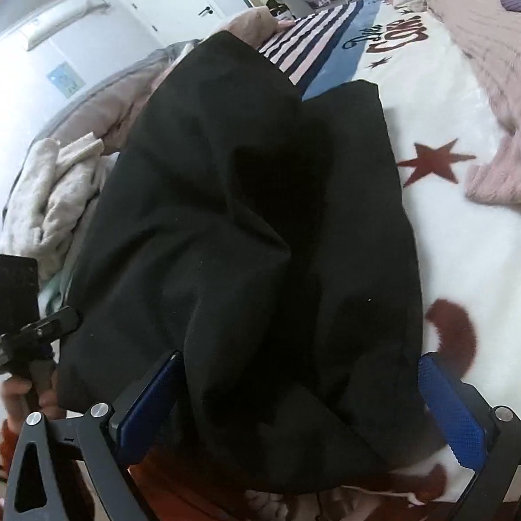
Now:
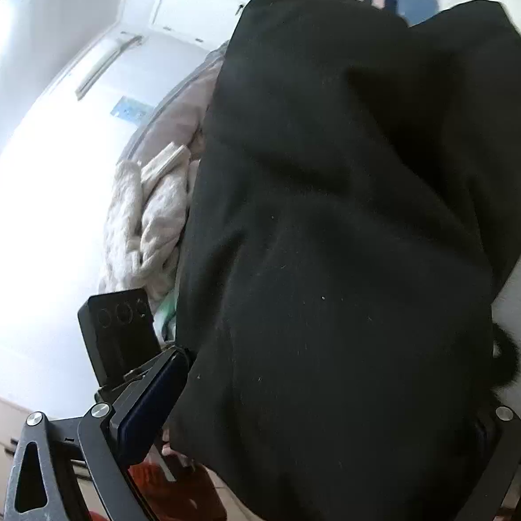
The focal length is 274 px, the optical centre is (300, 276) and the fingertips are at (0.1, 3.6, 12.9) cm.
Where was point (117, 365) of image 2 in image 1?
[7, 324]
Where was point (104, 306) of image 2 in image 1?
[6, 266]
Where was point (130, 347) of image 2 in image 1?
[19, 310]
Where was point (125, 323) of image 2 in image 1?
[18, 286]
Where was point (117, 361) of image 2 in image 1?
[7, 320]
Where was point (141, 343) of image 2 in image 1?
[27, 308]
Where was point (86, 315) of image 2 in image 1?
out of view
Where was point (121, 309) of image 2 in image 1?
[17, 273]
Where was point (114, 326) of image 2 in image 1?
[10, 287]
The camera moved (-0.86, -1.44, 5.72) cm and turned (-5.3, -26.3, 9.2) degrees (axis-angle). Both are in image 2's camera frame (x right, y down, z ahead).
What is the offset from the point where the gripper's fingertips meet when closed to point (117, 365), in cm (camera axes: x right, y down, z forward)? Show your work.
In image 1: (7, 324)
Lens distortion: too large to triangulate
Depth by eye ≈ 21.7 cm
Right of the camera ≈ -18.1 cm
Down from the camera ≈ 8.9 cm
Offset = (right, down, depth) - fingertips = (-18.1, 8.9, 21.7) - (0.1, 3.6, 12.9) = (-18.2, 5.3, 8.8) cm
Between the fingers? no
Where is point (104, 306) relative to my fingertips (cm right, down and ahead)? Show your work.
In image 1: (6, 266)
Lens distortion: too large to triangulate
Depth by eye ≈ 22.8 cm
Right of the camera ≈ -20.1 cm
Down from the camera ≈ 3.2 cm
Offset = (right, down, depth) - fingertips = (-20.1, 3.2, 22.8) - (0.1, 3.6, 12.9) = (-20.2, -0.4, 9.9) cm
Between the fingers? no
